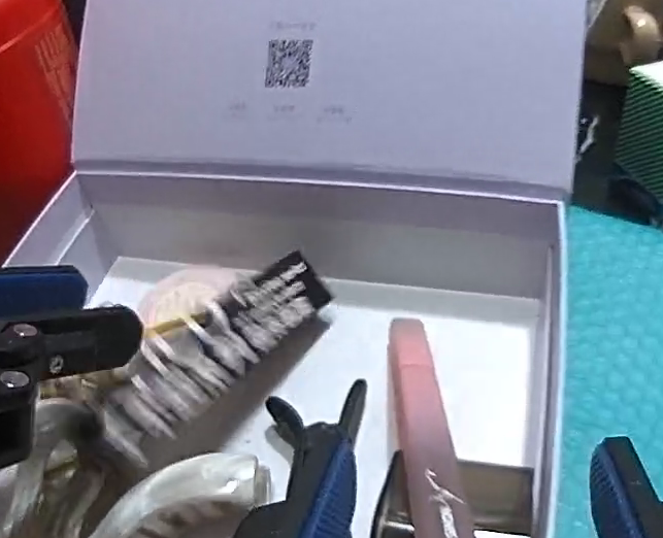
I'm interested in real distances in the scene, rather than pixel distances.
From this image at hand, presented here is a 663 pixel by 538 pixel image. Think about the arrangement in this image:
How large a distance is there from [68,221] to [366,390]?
0.523ft

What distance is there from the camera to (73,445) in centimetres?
19.7

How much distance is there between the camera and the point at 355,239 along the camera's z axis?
259 millimetres

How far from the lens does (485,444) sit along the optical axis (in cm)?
21.4

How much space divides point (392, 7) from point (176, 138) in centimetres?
10.3

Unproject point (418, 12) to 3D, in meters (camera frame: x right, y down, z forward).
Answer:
(0.029, -0.095, 0.220)

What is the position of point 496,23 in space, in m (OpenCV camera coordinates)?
(0.056, -0.089, 0.212)

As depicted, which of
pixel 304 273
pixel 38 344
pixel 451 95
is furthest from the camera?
pixel 304 273

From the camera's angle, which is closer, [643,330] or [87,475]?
[87,475]

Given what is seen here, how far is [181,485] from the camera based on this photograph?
0.186 metres

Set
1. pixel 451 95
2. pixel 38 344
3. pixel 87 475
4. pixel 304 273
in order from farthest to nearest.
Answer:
1. pixel 304 273
2. pixel 451 95
3. pixel 87 475
4. pixel 38 344

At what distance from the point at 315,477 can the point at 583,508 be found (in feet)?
0.436

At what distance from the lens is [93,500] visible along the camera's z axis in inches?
7.48

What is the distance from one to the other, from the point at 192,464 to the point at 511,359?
126mm

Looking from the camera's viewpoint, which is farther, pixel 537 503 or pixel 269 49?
pixel 269 49

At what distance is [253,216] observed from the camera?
0.877ft

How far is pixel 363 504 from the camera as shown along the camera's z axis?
0.208 meters

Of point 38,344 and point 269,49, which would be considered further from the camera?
point 269,49

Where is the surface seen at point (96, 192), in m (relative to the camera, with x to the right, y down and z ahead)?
(-0.113, -0.036, 0.286)

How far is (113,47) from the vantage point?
0.264 m

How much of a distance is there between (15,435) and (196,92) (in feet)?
0.564

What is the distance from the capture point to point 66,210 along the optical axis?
10.92 inches

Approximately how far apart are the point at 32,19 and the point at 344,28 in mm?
141
